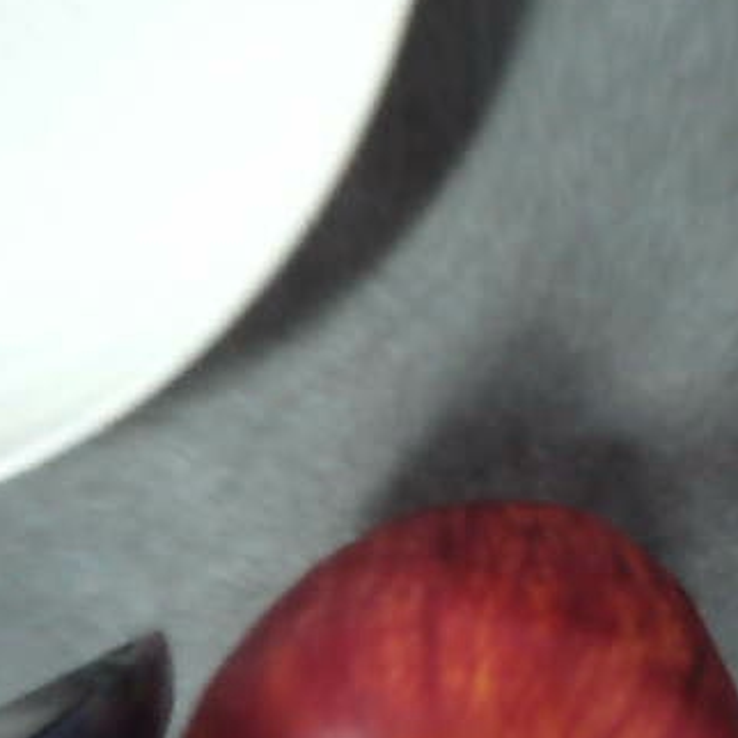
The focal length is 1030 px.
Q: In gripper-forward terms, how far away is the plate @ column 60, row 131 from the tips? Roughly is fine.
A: 6cm
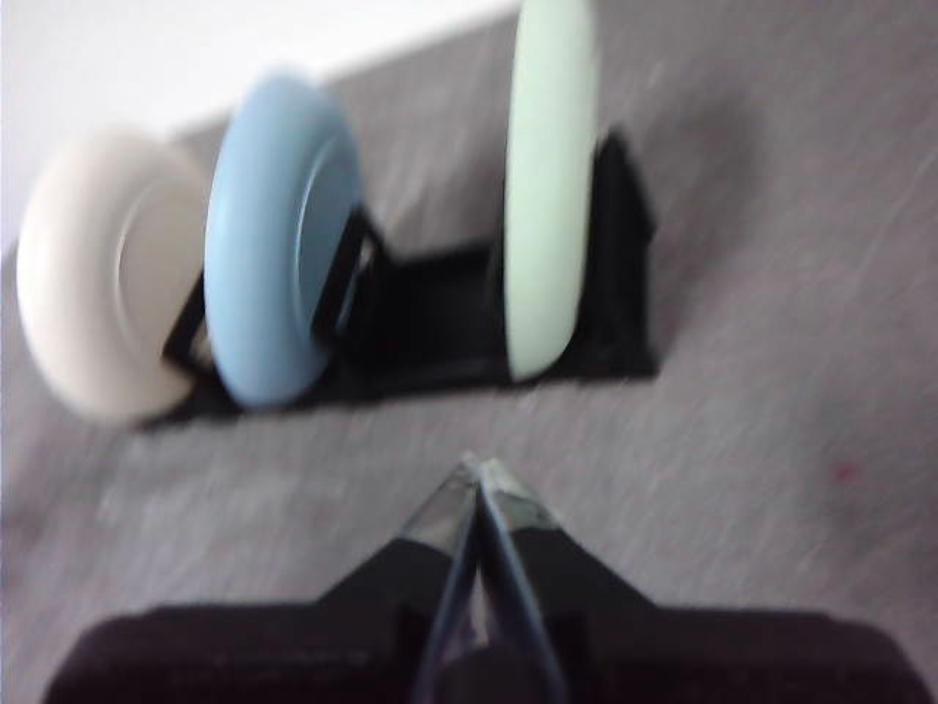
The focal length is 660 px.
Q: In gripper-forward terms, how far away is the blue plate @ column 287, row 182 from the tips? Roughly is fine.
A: 21cm
